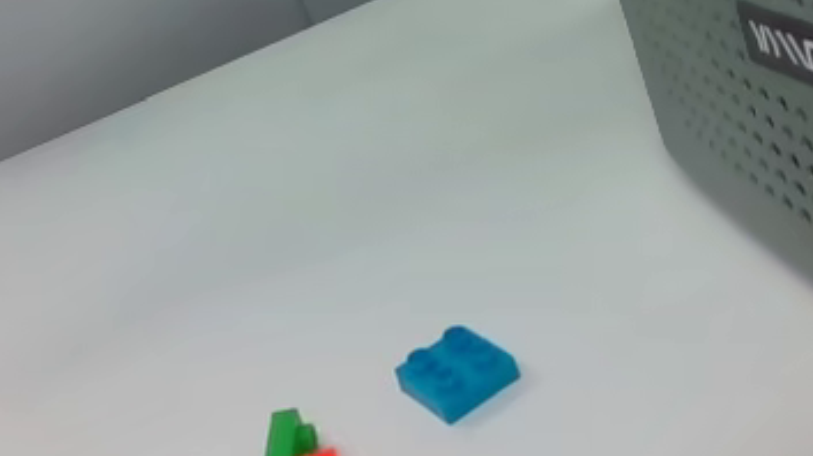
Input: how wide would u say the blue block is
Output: Maybe 3.4 cm.
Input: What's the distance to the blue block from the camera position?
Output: I'd estimate 49.5 cm.
